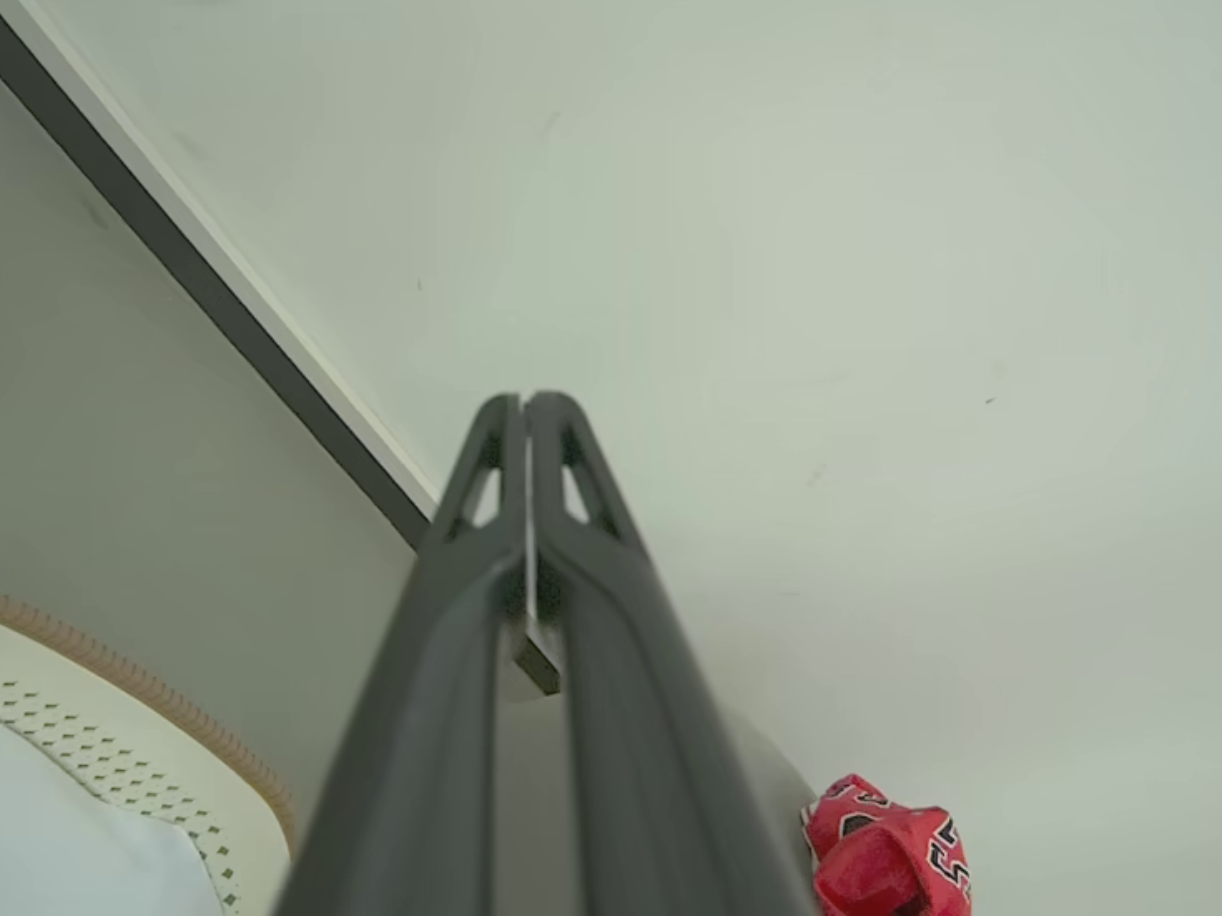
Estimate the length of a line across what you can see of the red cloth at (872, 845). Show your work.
Actual span ≈ 10.0 cm
Endpoints: (812, 845), (961, 845)
Span in the image = 961 - 812 = 149 px
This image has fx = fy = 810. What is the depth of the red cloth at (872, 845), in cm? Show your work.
Distance from the camera = focal length × actual span / span in the image = 810 × 10.0 / 149 = 54.4 cm
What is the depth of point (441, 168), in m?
0.643
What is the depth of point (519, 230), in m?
0.666
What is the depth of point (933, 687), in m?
0.939
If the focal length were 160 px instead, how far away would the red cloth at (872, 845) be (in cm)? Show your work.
Distance from the camera = focal length × actual span / span in the image = 160 × 10.0 / 149 = 10.7 cm
